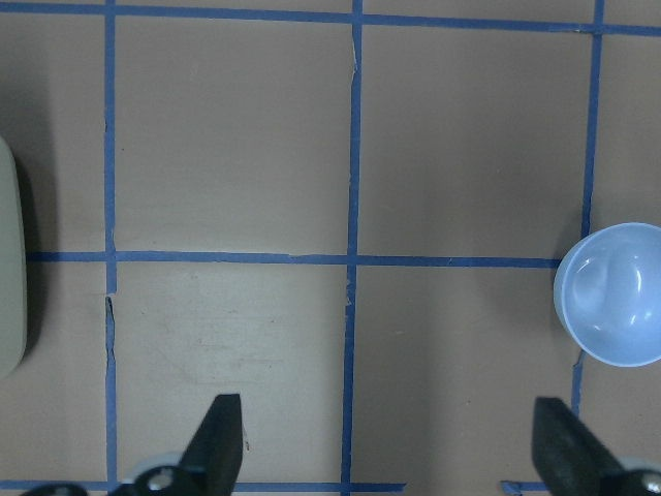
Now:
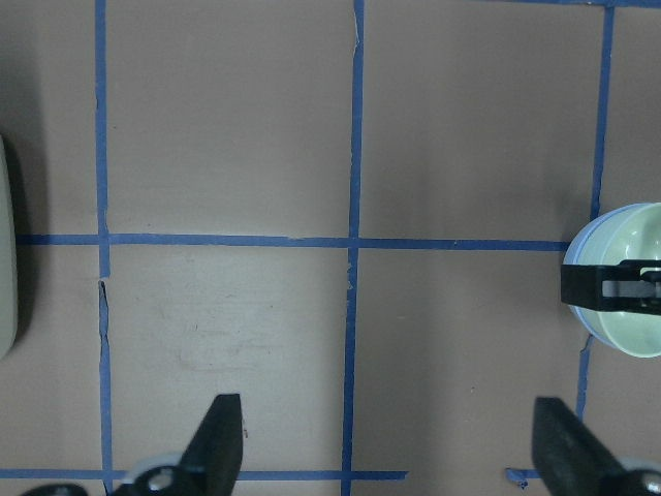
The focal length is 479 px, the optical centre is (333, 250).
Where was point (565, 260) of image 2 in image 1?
[556, 277]
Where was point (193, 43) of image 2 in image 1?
[198, 69]
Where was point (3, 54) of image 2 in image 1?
[16, 79]
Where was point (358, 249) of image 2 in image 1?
[357, 266]
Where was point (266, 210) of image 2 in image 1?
[268, 228]
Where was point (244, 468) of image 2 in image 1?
[245, 476]
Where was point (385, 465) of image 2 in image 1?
[383, 477]
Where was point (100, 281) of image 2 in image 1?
[107, 297]
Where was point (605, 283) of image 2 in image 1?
moved
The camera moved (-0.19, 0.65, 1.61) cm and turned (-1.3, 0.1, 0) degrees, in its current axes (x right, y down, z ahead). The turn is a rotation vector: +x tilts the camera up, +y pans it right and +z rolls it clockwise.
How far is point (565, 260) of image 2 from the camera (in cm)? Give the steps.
In image 1: (556, 277)
Lens distortion: small
With the camera's turn undone = (556, 277) rotated by (1.3, -0.1, 0) degrees = (555, 266)
Parallax in x = 555 − 565 = -10 px
Pixels from centre = 555 − 333 = 222 px
Depth = (focal length × move right − pixels from centre × move ahead) / parallax = (479 × (-0.19) − 222 × 1.61) / (-10) = (-91.01 − 357.42) / (-10) = -448.43 / (-10) = 44.8 cm
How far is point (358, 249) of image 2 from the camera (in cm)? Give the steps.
In image 1: (357, 266)
Lens distortion: small
With the camera's turn undone = (357, 266) rotated by (1.3, -0.1, 0) degrees = (356, 255)
Parallax in y = 255 − 249 = 6 px, too small to triangulate
Depth by eye ≈ 47.3 cm
